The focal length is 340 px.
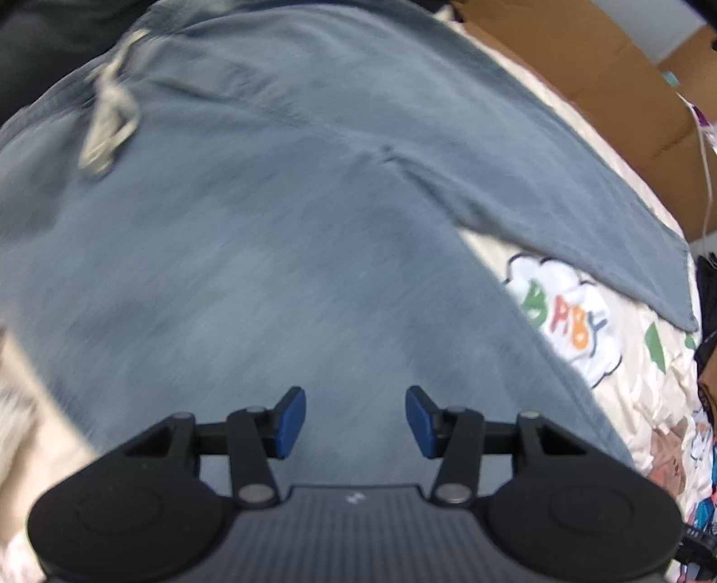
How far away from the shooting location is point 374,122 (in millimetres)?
232

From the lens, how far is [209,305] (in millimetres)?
167

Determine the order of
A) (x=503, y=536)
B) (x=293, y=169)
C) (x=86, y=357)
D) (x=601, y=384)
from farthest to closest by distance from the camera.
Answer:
(x=601, y=384)
(x=293, y=169)
(x=86, y=357)
(x=503, y=536)

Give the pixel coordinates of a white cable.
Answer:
[708,176]

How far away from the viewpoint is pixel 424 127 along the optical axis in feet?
0.836

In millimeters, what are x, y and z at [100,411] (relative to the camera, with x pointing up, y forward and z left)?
(-62, 134, 141)

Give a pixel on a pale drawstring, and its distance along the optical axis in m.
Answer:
(107, 117), 0.170 m

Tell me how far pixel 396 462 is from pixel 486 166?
9.85 inches

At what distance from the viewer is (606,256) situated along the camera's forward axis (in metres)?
0.310

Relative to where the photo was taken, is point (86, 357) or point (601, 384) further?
point (601, 384)

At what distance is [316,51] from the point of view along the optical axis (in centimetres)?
22.9

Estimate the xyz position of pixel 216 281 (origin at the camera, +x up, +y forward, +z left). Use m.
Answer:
(0.006, 0.171, 0.077)

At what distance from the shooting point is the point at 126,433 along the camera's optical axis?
0.135 metres

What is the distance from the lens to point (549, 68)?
47.6 centimetres

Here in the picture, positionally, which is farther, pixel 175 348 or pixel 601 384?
pixel 601 384

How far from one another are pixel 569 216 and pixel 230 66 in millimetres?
346

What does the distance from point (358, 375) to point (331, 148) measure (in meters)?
0.144

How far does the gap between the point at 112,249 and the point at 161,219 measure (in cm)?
3.5

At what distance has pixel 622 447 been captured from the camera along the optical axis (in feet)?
0.702
